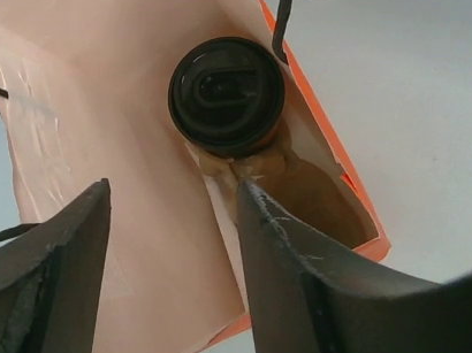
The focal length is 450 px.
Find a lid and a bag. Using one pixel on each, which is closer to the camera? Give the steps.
Lid: at (226, 87), depth ≈ 33.4 cm
Bag: at (85, 27), depth ≈ 30.3 cm
Comparison: 30.3 < 33.4
Answer: bag
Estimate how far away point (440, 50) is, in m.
0.381
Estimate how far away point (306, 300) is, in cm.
7.6
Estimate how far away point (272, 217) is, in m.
0.107
